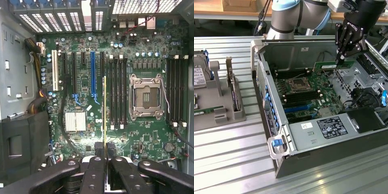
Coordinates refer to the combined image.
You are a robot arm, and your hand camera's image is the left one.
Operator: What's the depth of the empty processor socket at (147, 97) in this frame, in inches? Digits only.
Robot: 13.8
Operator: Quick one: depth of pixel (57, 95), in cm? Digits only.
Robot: 35.3
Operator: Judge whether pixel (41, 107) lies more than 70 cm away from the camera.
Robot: No
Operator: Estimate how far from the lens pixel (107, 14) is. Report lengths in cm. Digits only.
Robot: 26.4
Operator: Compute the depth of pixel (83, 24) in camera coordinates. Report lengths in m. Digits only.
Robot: 0.300
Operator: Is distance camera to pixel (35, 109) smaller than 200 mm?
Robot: No
